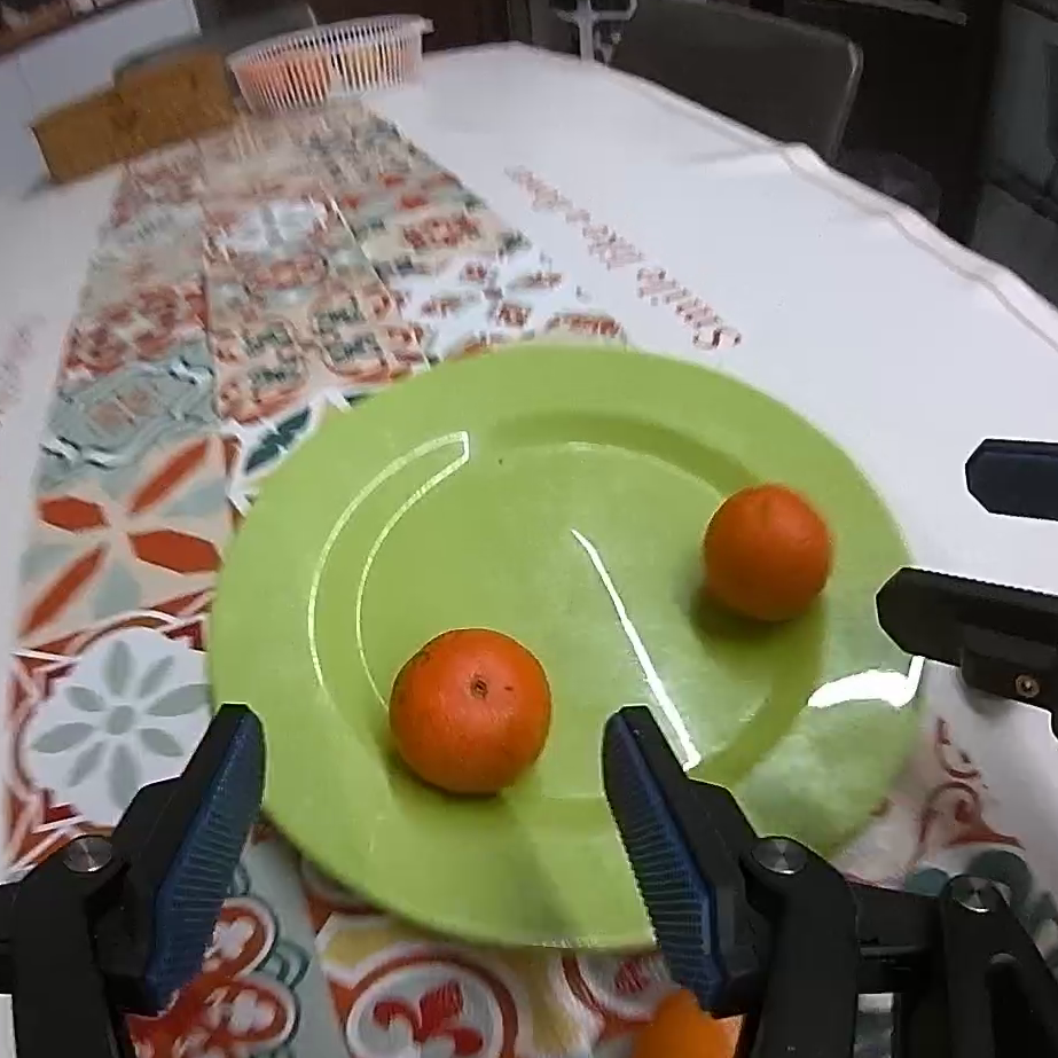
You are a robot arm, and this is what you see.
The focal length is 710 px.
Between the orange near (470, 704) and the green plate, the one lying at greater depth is the green plate.
